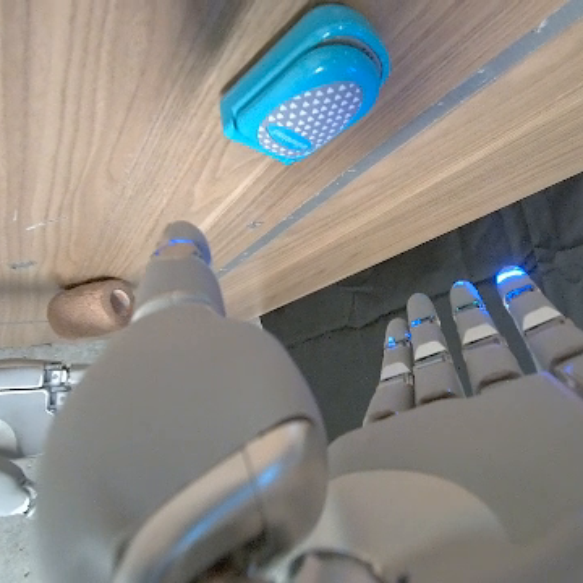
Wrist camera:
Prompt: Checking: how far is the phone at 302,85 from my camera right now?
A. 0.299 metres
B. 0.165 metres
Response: B

